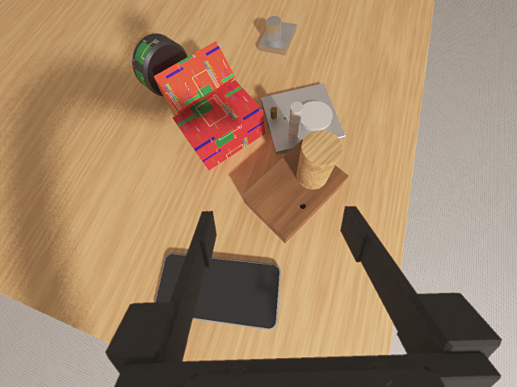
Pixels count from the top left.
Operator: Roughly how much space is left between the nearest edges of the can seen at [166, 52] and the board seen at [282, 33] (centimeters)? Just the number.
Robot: 12.8
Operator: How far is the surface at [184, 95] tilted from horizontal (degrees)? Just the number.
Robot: 41
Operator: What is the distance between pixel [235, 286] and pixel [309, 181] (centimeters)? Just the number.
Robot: 15.6
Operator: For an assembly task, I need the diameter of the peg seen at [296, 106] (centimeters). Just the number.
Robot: 1.5
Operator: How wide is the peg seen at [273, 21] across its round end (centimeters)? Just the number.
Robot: 2.6
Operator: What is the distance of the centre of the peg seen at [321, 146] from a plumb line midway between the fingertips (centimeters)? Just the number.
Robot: 10.1
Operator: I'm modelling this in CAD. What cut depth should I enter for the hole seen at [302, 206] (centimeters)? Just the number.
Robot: 1.3
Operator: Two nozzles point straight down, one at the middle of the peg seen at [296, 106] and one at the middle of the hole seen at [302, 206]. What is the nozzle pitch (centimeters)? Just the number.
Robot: 11.4
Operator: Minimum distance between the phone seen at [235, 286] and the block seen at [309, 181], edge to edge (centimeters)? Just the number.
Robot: 2.9
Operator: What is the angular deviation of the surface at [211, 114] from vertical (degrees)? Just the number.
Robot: 90
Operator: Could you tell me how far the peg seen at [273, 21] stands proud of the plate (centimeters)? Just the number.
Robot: 2.8
